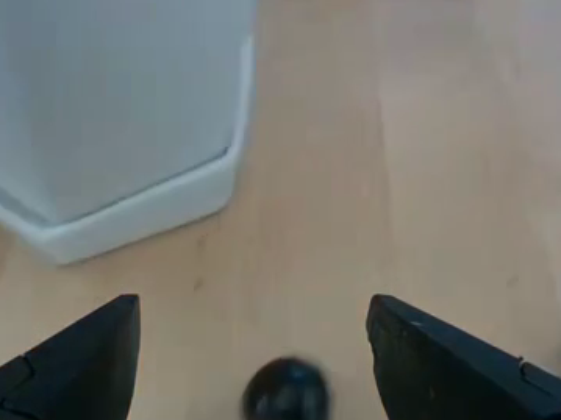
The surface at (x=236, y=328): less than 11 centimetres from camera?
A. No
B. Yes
A.
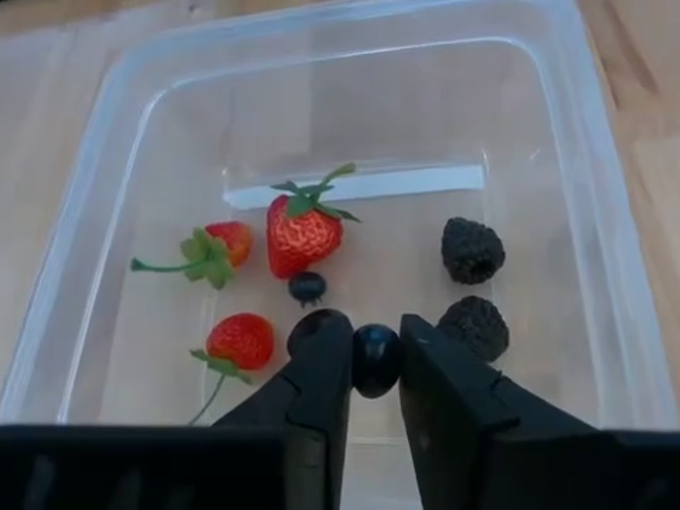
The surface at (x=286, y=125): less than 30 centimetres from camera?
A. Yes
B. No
A.
